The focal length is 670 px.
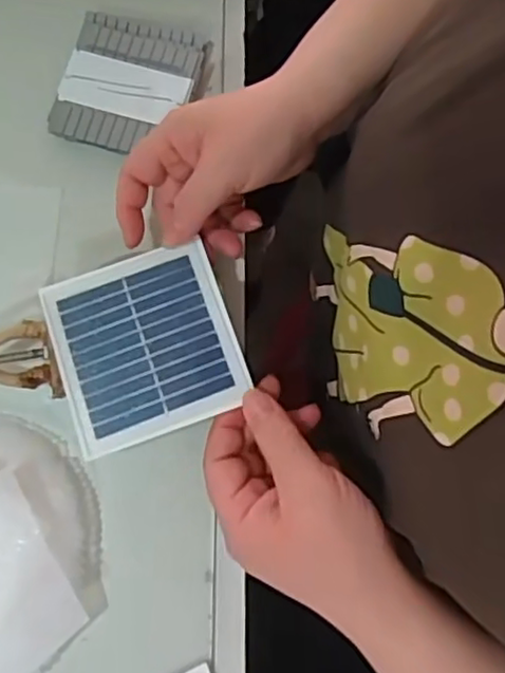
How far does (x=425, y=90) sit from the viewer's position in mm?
289

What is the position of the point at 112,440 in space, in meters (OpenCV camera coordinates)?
(-0.075, 0.051, 0.367)

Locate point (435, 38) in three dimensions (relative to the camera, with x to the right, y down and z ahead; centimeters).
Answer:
(8.6, -14.0, 30.2)

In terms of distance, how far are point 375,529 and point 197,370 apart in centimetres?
11.4

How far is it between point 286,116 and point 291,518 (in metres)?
0.195

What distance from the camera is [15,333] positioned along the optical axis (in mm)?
378

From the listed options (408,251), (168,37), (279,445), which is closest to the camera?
(408,251)

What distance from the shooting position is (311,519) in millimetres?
340

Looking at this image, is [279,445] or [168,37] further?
[168,37]

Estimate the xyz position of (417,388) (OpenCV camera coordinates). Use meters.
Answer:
(0.068, 0.019, 0.301)

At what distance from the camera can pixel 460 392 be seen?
0.923 feet

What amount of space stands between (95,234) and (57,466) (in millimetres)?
139

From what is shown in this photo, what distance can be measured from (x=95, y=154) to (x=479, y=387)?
0.901 ft

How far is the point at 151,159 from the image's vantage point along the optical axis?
1.173 ft

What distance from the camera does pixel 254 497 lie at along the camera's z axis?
357 millimetres

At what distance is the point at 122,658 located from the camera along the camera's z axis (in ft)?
1.291

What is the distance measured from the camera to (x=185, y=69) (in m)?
0.412

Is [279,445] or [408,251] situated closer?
[408,251]

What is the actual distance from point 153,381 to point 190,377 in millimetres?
20

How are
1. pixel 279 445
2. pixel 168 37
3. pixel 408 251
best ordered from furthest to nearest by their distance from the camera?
pixel 168 37
pixel 279 445
pixel 408 251

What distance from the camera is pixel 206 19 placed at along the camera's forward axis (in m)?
0.439

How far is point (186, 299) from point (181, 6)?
23.0 centimetres
